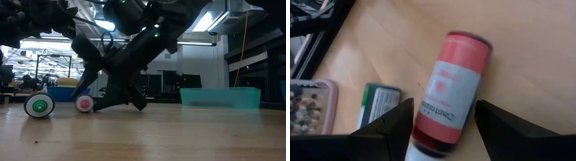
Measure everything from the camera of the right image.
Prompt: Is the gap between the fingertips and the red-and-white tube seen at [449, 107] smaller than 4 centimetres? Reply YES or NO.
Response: YES

